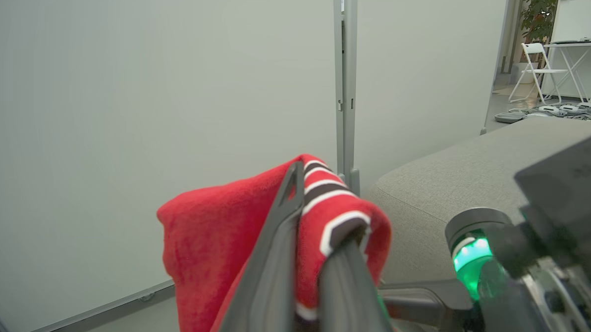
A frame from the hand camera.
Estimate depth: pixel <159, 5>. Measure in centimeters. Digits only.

46.9

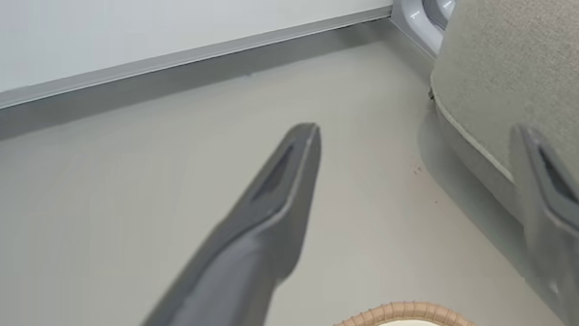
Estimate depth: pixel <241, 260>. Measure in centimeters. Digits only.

7.9

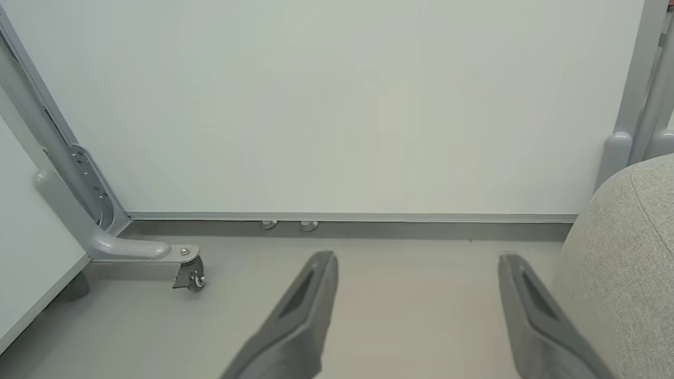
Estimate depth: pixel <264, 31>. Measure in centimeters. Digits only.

63.1

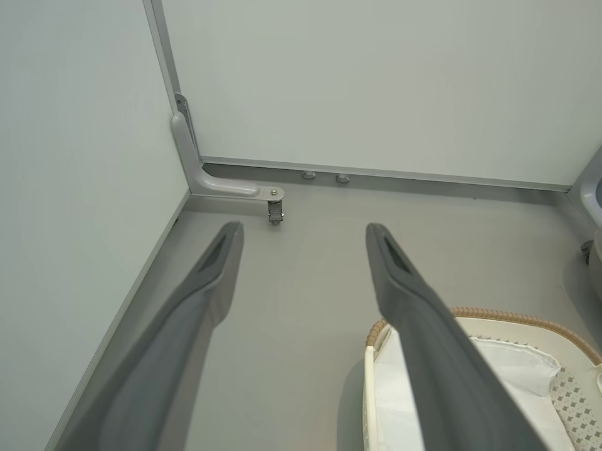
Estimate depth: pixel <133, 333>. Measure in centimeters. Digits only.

52.0

